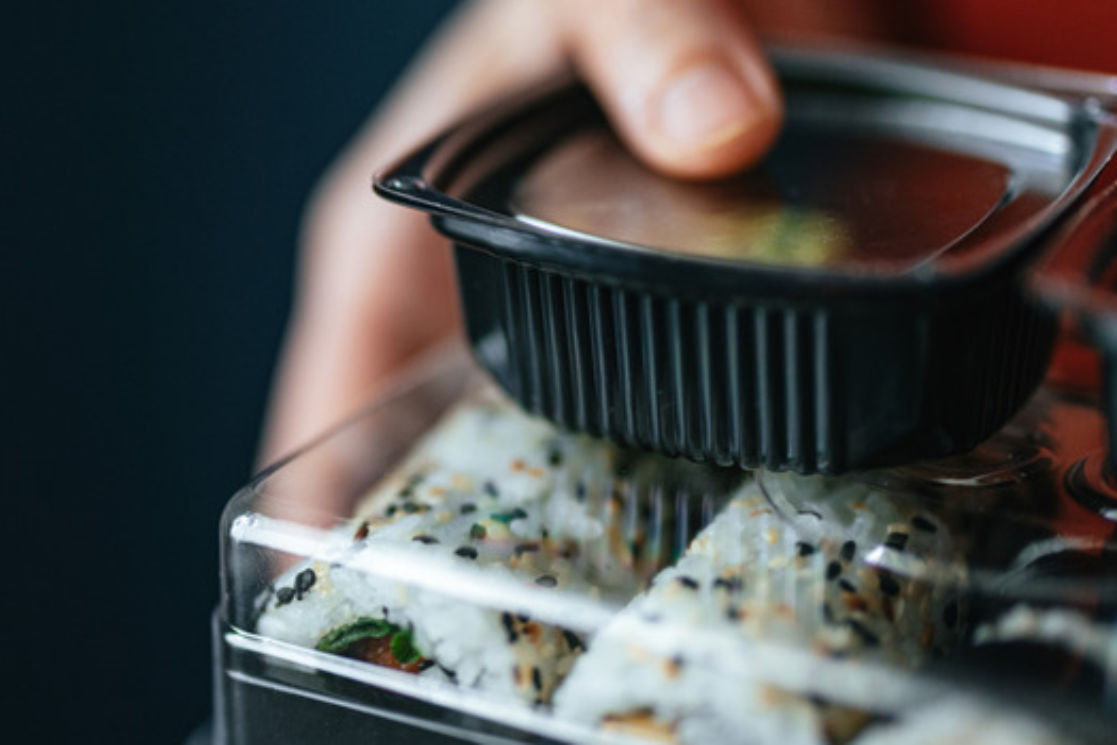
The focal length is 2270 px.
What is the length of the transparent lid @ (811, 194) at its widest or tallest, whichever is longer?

About 81 millimeters.

